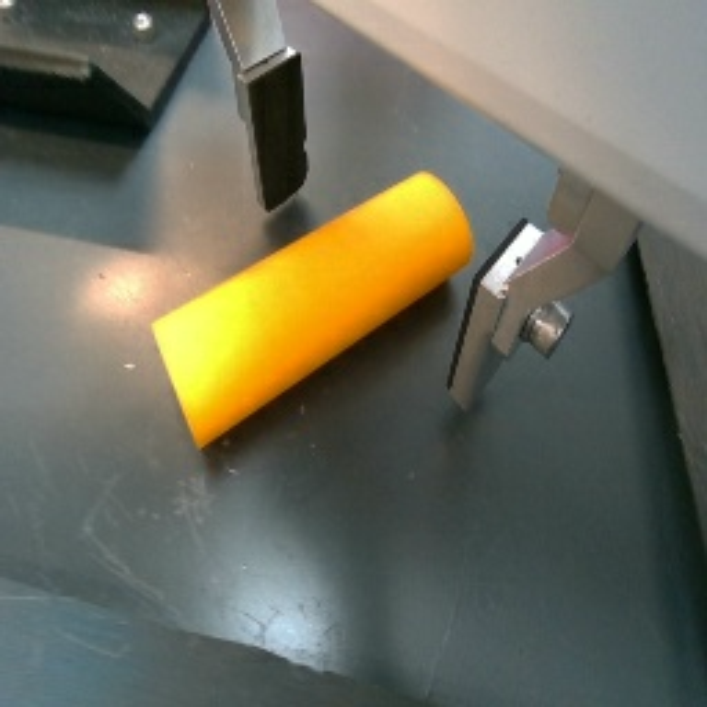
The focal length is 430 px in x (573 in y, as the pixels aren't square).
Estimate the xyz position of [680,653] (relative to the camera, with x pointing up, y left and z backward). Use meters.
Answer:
(-0.056, -0.084, -0.107)

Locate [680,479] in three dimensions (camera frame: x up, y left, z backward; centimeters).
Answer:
(-2.8, -10.0, -12.7)

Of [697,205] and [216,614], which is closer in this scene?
[697,205]

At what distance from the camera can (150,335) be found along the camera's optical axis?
0.479 ft

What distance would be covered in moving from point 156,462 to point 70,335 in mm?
51

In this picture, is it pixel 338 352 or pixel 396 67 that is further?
pixel 396 67

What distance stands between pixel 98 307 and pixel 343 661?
0.392 feet

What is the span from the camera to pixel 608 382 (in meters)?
0.14

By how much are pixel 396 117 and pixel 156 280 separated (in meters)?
0.12

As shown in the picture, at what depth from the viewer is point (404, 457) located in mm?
129

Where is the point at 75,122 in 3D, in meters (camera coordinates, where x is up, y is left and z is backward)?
(0.079, 0.123, -0.195)

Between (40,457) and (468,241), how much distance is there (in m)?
0.14

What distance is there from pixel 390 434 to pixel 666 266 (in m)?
0.11

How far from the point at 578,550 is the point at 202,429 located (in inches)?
4.15

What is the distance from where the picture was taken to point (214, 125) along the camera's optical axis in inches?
7.76

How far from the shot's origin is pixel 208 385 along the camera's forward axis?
0.373ft

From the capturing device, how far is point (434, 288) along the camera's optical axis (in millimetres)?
157

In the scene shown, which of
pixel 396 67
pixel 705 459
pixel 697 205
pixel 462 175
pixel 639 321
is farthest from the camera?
pixel 396 67

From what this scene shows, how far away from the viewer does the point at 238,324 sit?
0.12 m

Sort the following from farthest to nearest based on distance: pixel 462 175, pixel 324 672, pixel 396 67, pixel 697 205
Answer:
pixel 396 67, pixel 462 175, pixel 324 672, pixel 697 205

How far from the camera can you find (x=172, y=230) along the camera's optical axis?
0.17m

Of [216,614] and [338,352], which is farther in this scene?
[338,352]

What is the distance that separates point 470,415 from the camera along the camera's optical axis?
0.443 ft
